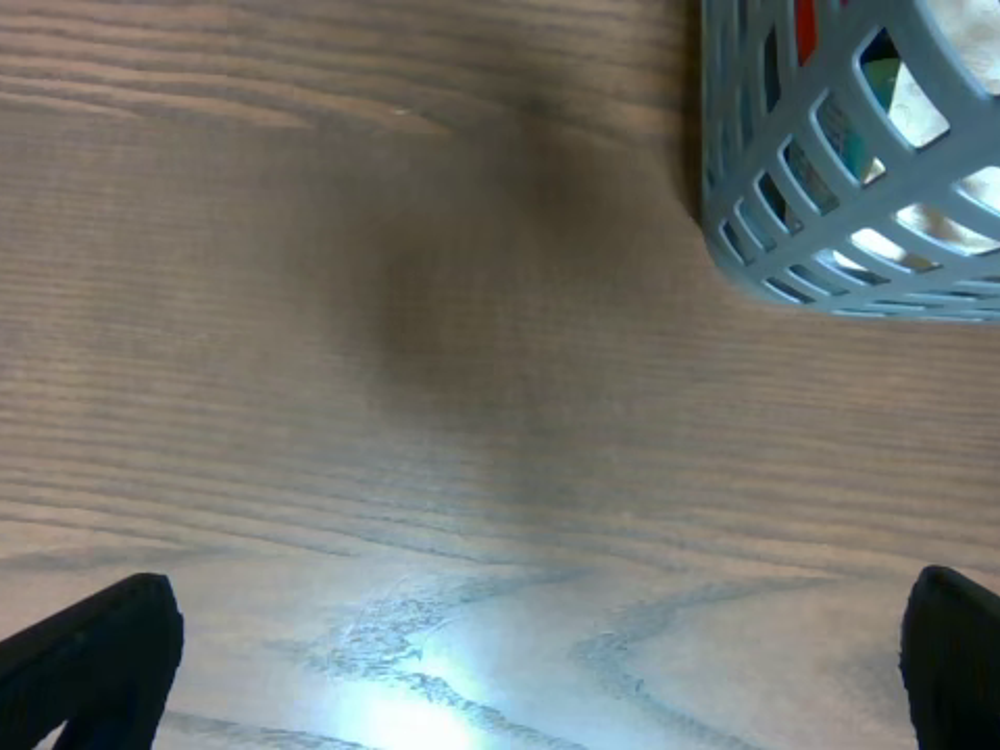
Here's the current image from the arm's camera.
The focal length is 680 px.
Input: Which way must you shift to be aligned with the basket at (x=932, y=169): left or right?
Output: right
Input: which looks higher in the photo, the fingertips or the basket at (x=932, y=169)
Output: the basket at (x=932, y=169)
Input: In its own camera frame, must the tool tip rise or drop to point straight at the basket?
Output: up
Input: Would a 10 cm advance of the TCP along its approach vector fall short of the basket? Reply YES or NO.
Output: NO
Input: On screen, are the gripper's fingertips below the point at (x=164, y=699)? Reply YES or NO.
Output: NO
